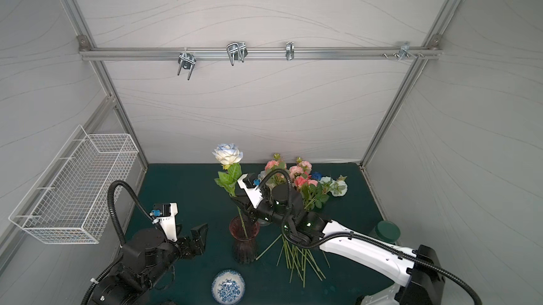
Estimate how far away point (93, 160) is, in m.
0.80
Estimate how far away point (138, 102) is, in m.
1.00
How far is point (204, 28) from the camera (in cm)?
78.7
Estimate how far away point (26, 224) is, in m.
0.56
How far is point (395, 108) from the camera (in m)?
1.01
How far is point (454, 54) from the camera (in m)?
0.78
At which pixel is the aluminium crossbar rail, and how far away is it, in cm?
(85, 52), 79.0 cm
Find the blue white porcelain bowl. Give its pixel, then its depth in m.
(228, 287), 0.829 m
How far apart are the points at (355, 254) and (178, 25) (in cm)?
87.2
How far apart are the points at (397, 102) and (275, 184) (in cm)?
62.9
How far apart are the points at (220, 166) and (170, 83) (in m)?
0.54
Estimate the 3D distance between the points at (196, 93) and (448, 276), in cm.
97.2
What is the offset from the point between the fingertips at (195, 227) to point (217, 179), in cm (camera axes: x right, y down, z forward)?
5.8, -13.5, 2.3
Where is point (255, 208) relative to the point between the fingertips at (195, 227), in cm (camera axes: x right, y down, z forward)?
16.6, -5.5, -1.7
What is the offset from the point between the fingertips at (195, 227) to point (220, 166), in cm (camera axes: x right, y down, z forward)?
7.0, -17.0, -1.4
